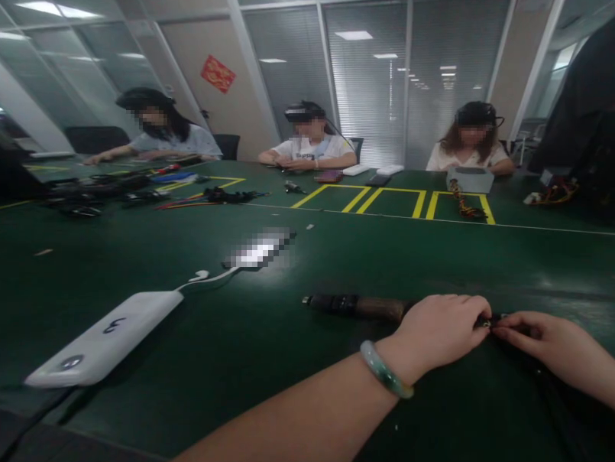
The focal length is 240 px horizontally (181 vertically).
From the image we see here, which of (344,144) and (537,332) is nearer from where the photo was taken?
(537,332)

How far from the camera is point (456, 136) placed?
0.986 meters

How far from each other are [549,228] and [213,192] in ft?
3.554

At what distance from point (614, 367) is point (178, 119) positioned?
2330 mm

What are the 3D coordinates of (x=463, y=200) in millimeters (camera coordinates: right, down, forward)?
(483, -127, 638)

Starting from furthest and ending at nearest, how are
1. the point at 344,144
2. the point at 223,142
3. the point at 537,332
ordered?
the point at 223,142
the point at 344,144
the point at 537,332

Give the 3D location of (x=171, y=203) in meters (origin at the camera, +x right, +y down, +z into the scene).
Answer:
(-0.416, -0.126, 0.970)

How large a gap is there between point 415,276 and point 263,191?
0.723 meters

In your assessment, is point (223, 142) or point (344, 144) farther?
point (223, 142)

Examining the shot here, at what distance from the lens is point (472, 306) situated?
25.3 cm

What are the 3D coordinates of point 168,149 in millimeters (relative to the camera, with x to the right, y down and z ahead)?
(-860, -723, 1928)

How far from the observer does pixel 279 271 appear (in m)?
0.511

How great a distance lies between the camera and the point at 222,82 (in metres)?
3.160

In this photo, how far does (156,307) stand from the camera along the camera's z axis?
46.1cm

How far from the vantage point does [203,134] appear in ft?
6.160

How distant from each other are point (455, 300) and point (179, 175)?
1.345m

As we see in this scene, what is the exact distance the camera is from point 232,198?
93.1 cm

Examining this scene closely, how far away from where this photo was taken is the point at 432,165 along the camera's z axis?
1156mm

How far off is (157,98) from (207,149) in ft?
1.381

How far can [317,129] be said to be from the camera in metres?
1.367

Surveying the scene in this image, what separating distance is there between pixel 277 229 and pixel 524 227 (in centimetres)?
63.0

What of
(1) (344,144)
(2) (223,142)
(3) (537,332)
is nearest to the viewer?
(3) (537,332)
